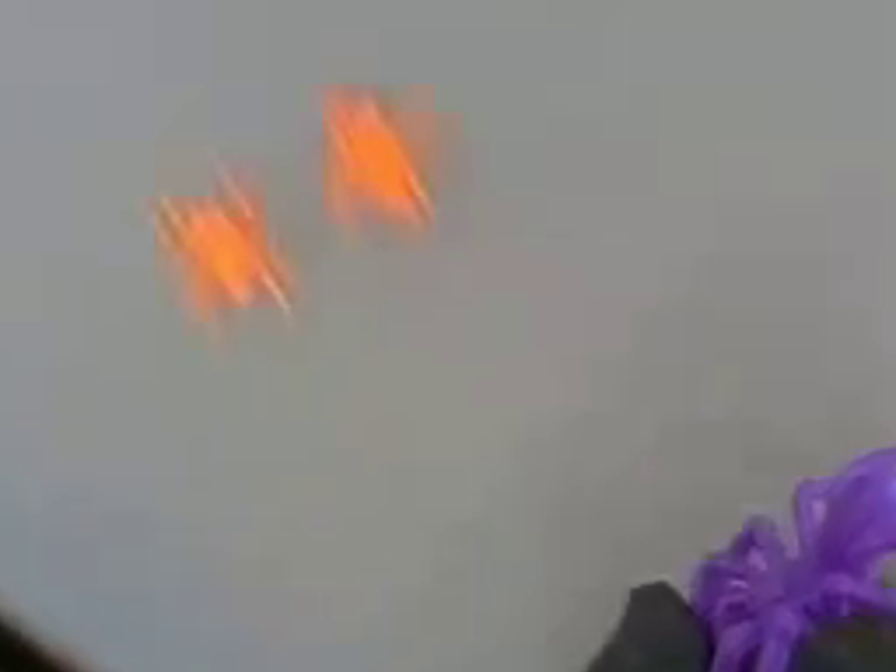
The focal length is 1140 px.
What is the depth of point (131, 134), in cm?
24.0
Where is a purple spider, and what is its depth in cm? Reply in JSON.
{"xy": [768, 624], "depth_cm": 9.3}
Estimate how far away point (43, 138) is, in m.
0.237
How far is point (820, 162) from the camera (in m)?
0.262
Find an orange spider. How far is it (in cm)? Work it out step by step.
Location: (215, 239)
Opposite edges: (185, 274), (266, 234)
Apparent size = √((266 - 185)² + (274 - 234)²) = 90 px
Actual size ≈ 2.0 cm
Distance from the camera = focal length × actual size / apparent size = 1140 × 2.0 / 90 = 25.3 cm
